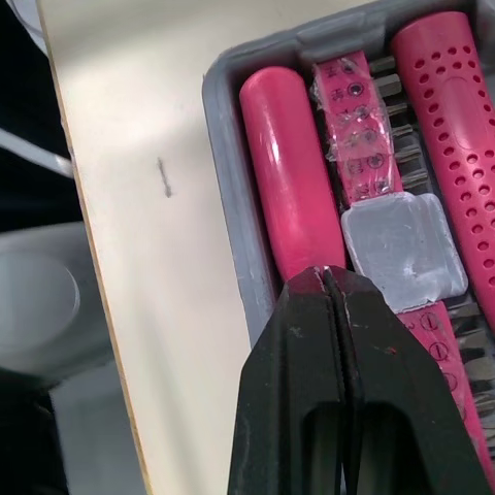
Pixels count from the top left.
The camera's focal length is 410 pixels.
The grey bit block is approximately 27 millimeters in width.
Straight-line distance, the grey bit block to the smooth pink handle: 38 millimeters.
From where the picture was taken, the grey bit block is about 108 millimeters away.
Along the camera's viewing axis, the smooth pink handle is 114 millimeters out.
